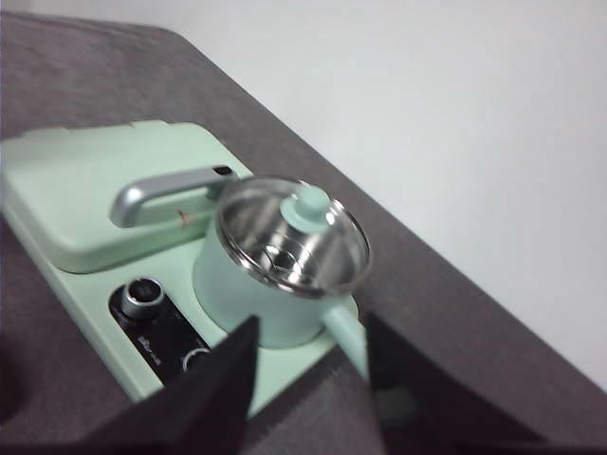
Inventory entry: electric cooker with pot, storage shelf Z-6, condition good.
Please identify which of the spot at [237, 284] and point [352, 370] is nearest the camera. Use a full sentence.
From the camera's viewpoint, the closer of the spot at [237, 284] and point [352, 370] is the spot at [237, 284].
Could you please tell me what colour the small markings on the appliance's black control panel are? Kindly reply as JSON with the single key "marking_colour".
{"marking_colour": "white"}
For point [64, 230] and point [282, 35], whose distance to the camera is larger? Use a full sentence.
Seen from the camera, of point [64, 230] and point [282, 35] the further one is point [282, 35].
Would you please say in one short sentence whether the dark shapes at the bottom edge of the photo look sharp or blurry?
The dark shapes at the bottom edge look blurry.
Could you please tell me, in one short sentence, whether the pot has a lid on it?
Yes, the pot has a lid on it.
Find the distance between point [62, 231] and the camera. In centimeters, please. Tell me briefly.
The depth at point [62, 231] is 36.5 cm.
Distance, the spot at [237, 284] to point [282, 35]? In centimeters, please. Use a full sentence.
The 3D distance between the spot at [237, 284] and point [282, 35] comes to 64.9 cm.
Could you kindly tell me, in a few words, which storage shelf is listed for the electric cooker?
Shelf Z-6
